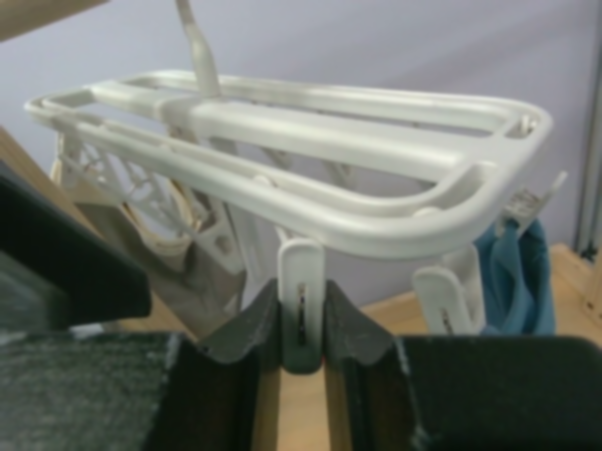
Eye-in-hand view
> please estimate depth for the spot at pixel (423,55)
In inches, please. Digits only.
18.7
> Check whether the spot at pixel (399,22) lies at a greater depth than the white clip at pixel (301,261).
Yes.
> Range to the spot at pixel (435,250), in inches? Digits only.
4.1
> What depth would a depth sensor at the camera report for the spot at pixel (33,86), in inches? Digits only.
18.8
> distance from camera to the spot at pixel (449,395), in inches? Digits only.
1.3
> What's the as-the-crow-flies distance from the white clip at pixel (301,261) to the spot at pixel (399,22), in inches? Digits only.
17.4
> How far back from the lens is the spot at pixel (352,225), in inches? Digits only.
4.3
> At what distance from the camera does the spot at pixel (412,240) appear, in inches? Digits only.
4.1
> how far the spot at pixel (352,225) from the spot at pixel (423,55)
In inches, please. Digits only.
17.9
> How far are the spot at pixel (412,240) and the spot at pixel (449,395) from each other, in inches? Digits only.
2.9
